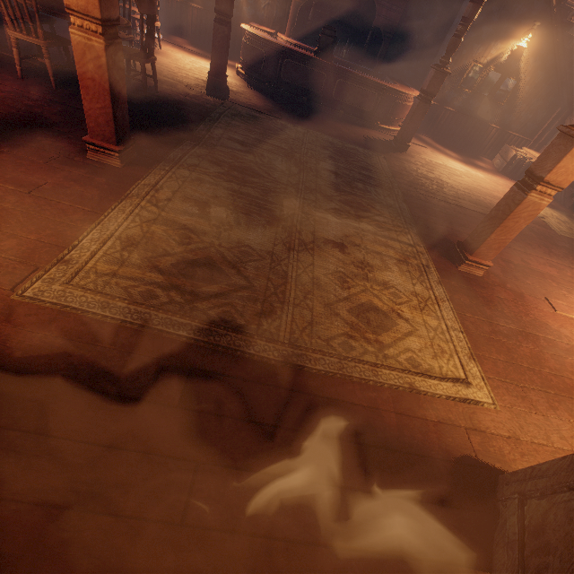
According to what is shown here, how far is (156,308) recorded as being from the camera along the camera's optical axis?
2000 millimetres

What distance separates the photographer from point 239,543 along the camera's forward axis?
1.30 metres

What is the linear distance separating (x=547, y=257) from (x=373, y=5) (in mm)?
8376

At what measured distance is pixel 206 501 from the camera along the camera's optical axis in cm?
137

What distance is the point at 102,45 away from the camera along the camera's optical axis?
2416 millimetres

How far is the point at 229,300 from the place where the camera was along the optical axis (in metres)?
2.22

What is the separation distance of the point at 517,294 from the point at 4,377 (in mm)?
4912

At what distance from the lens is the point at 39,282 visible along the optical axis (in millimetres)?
1891

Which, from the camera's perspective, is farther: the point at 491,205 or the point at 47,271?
the point at 491,205

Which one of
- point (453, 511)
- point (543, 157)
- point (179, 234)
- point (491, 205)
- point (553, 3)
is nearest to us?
point (453, 511)

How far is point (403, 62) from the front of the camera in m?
8.95

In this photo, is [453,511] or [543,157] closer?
[453,511]

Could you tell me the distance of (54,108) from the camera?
11.8 ft

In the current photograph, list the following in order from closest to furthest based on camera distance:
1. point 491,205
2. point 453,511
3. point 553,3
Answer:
point 453,511 < point 491,205 < point 553,3

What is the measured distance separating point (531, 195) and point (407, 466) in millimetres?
2992

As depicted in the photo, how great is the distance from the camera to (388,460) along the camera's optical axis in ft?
5.74

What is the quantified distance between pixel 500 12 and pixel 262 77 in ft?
20.2

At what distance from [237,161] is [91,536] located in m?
3.88

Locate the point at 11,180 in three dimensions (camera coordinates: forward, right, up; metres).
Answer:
(2.49, -2.39, 0.92)

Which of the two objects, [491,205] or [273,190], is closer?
[273,190]

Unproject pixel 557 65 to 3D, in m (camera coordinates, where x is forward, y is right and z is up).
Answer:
(7.70, 7.25, 5.93)

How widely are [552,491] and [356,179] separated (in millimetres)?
4282

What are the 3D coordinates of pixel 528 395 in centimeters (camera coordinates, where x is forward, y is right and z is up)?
(247, 208, -93)
